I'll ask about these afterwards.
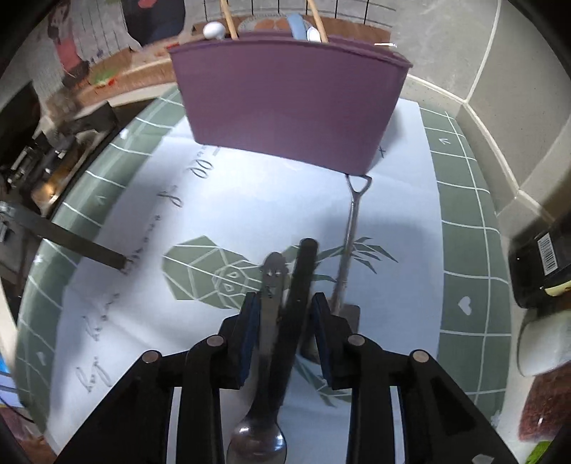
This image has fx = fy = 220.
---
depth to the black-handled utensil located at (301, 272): 14 centimetres.
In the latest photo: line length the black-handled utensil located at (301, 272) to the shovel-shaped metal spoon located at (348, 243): 4 centimetres.
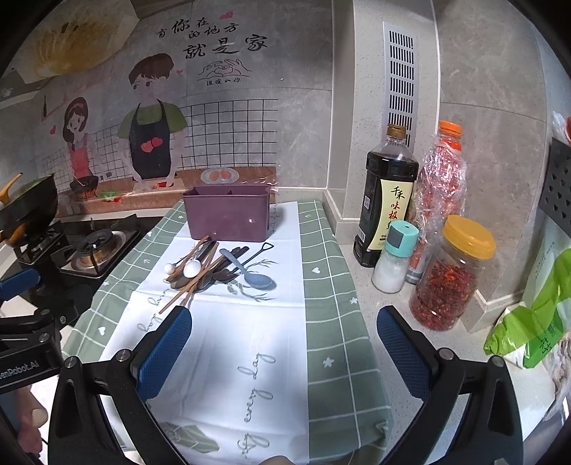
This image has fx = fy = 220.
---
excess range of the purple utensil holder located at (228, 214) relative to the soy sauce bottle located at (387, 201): 11 centimetres.
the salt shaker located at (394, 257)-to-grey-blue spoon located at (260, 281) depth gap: 5 centimetres.
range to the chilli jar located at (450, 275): 24 centimetres.
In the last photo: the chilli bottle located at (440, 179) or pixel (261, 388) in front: Pixel (261, 388).
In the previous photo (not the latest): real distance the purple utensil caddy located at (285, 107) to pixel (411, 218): 13 centimetres.
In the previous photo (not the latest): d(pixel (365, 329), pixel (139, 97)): 51 centimetres.
